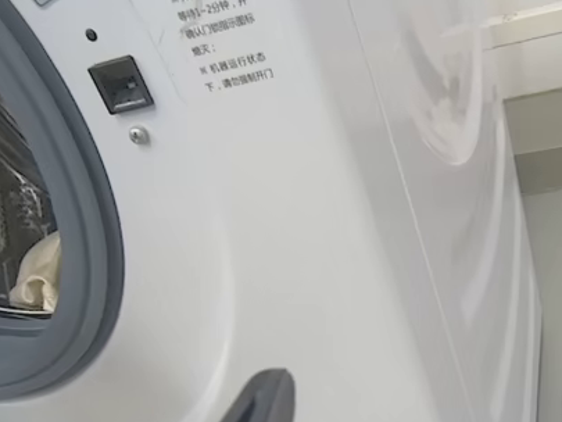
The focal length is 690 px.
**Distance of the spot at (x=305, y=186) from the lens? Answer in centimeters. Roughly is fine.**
About 27 centimeters

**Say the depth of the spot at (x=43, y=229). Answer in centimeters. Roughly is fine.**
About 47 centimeters

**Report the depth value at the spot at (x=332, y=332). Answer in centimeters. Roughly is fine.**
About 30 centimeters

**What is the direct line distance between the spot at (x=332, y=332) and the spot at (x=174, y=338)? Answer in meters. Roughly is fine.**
About 0.10 meters

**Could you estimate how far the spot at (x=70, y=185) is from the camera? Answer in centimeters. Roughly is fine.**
About 33 centimeters

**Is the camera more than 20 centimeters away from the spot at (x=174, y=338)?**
Yes

